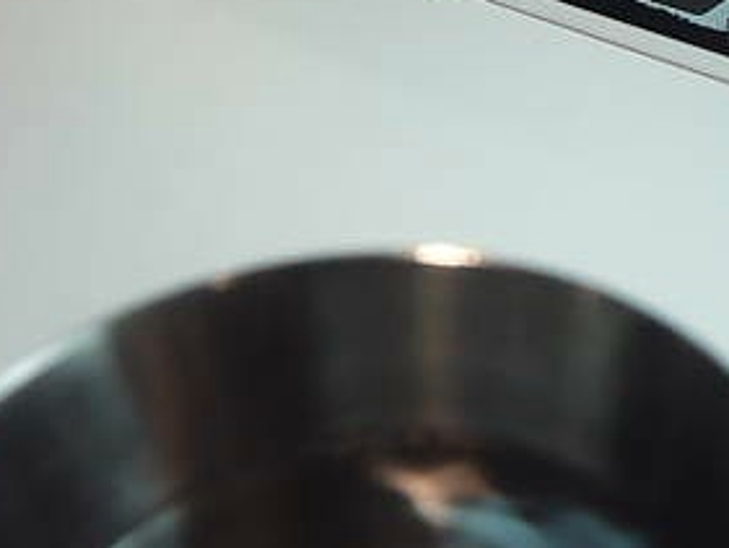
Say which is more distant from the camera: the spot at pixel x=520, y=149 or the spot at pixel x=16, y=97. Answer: The spot at pixel x=16, y=97, it's more distant.
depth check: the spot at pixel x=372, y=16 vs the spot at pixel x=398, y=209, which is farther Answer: The spot at pixel x=372, y=16, I'd say.
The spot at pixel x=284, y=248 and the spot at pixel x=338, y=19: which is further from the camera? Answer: the spot at pixel x=338, y=19
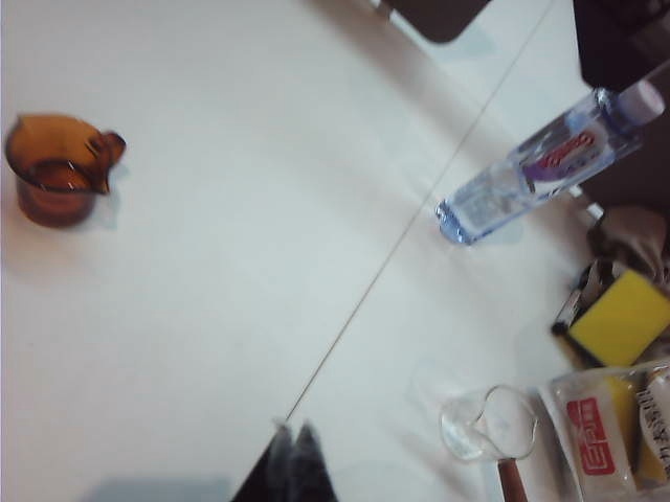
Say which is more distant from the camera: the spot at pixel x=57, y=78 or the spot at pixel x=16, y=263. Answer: The spot at pixel x=57, y=78, it's more distant.
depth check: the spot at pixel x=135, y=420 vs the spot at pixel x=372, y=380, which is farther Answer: The spot at pixel x=372, y=380, I'd say.
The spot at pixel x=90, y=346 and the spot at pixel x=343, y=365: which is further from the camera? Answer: the spot at pixel x=343, y=365
